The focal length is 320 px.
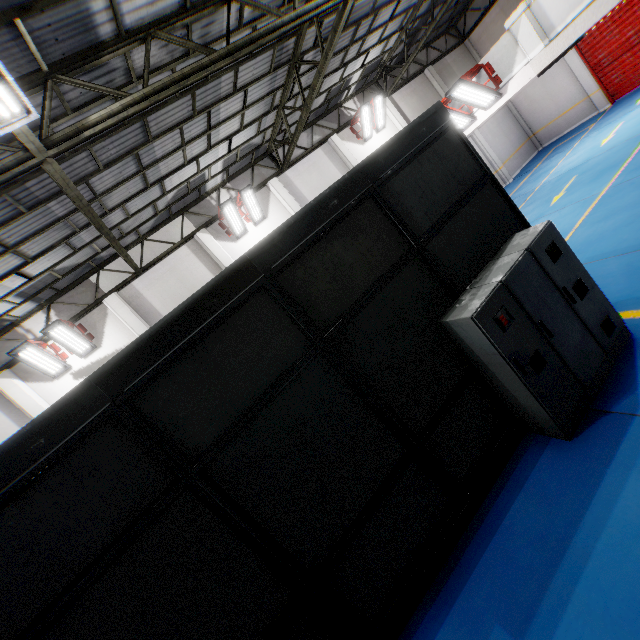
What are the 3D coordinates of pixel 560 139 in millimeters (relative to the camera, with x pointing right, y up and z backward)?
(14010, 10514, -18641)

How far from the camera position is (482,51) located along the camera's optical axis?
750 inches

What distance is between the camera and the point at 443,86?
1803 centimetres

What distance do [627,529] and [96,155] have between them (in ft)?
35.8

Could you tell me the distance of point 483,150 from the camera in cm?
1858

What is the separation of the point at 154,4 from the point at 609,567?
32.9 ft

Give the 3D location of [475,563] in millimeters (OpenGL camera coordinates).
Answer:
(1858, -2910, -3824)

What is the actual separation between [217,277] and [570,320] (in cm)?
469

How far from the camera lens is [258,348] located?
3.69 meters

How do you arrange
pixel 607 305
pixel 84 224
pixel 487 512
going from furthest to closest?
1. pixel 84 224
2. pixel 607 305
3. pixel 487 512

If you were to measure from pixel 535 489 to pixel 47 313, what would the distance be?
1426 cm

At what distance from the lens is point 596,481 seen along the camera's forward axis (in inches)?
142

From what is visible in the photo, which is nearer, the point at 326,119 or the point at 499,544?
the point at 499,544

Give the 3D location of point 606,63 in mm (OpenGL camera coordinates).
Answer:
(14290, 12794, -15961)

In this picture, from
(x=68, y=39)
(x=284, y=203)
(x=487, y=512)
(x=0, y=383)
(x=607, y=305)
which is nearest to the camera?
(x=487, y=512)

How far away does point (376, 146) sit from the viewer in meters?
16.4

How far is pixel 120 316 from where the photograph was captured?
11.6 m

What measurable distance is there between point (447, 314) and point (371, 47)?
14491mm

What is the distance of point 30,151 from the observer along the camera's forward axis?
5012mm

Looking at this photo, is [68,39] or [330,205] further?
[68,39]

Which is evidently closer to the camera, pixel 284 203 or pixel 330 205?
pixel 330 205

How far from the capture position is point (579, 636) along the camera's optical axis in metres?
2.78

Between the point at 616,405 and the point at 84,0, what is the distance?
9.53m
